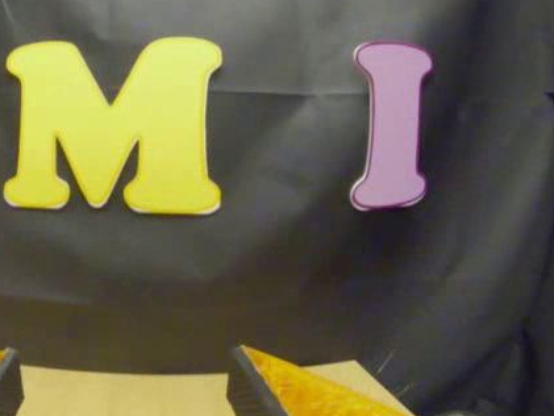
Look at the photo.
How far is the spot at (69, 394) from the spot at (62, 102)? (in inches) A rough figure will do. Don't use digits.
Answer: Twenty-two inches.
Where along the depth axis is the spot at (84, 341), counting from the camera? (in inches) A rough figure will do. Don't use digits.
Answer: Twenty-five inches.
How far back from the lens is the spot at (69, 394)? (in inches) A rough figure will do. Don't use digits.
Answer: Twenty-three inches.
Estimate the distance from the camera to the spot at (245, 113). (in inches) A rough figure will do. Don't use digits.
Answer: Twenty-seven inches.
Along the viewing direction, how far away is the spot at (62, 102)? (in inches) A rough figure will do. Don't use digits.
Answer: Twenty-four inches.
